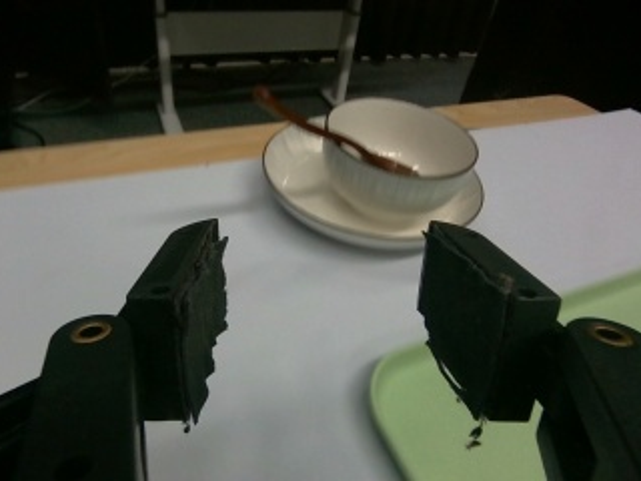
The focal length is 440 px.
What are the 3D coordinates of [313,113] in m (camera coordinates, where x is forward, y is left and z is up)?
(1.865, 0.034, 0.543)

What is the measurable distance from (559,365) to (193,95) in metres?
1.978

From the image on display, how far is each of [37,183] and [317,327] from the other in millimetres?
288

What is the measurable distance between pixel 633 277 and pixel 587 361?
338mm

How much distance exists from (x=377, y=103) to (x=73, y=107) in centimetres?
171.9

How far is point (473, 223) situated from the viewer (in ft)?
1.256

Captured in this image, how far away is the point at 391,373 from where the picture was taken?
0.249 metres

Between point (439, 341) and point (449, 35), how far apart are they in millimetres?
2766

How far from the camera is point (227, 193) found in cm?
36.4

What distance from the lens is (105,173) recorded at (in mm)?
392

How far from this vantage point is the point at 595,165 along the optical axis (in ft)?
1.639

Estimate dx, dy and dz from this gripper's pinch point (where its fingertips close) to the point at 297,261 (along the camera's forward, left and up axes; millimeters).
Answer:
(201, 17, -8)

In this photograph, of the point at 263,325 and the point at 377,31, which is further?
the point at 377,31

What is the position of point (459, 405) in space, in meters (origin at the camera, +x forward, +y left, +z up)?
(0.245, -0.076, -0.091)

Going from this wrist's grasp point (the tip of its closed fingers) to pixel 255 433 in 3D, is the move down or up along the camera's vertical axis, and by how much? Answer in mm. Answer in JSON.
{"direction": "down", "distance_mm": 91}

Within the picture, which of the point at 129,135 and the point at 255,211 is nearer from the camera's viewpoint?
the point at 255,211

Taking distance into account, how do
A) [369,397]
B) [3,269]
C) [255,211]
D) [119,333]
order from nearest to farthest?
[119,333]
[369,397]
[3,269]
[255,211]

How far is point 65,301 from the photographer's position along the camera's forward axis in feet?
0.843

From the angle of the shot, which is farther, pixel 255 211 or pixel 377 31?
pixel 377 31

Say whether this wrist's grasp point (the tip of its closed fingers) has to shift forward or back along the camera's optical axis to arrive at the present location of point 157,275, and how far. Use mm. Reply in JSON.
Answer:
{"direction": "back", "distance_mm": 35}

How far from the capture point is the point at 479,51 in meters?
1.501

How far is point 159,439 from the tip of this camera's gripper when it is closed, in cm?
15.2

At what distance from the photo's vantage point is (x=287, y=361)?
252mm

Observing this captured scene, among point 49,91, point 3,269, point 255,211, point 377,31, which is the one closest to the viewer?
point 3,269

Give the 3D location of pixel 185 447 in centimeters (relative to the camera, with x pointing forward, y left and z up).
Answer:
(20.6, 6.6, -10.1)

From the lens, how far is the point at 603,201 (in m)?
0.444

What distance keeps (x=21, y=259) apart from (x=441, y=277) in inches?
11.37
